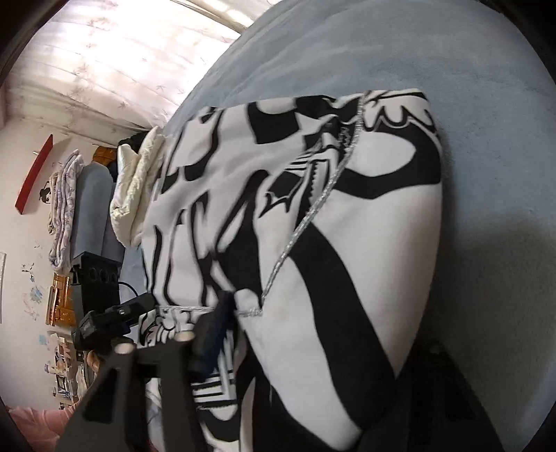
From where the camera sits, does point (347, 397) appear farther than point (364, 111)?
No

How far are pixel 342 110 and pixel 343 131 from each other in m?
0.019

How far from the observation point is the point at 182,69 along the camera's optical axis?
87.9 cm

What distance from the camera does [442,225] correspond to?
0.068 metres

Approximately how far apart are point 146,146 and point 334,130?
55.9 centimetres

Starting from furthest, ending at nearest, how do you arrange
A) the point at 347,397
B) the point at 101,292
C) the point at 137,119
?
the point at 137,119
the point at 101,292
the point at 347,397

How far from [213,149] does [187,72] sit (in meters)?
1.308

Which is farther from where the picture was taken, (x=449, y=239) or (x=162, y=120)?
(x=162, y=120)

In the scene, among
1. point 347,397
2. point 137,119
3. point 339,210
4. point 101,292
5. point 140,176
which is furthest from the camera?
point 137,119

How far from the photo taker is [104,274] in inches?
7.17

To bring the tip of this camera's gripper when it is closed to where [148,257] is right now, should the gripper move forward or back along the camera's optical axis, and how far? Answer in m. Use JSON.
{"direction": "forward", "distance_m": 0.078}

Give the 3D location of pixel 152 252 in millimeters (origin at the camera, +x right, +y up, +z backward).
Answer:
(-136, -15, -200)

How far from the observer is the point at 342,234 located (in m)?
0.065

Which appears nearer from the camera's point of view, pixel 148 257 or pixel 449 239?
pixel 449 239

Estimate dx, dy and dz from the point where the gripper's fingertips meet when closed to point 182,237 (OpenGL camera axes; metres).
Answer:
(-0.080, 0.038, -0.033)

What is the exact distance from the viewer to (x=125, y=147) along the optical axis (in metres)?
0.447

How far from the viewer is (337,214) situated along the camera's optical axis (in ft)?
0.225

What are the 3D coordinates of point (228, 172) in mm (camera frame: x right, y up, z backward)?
(-35, 46, -140)

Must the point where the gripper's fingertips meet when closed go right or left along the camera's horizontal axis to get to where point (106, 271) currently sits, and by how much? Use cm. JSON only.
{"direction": "left", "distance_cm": 20.4}

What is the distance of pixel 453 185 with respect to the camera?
66 mm

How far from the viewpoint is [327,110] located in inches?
4.15

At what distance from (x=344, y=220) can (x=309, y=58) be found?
0.226 m

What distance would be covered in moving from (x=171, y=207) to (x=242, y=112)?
0.350ft

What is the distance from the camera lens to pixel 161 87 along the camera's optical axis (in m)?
0.962

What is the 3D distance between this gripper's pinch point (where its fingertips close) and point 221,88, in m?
0.478

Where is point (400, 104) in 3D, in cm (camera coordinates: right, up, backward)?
(4.8, 5.4, -6.3)

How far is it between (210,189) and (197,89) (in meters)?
0.947
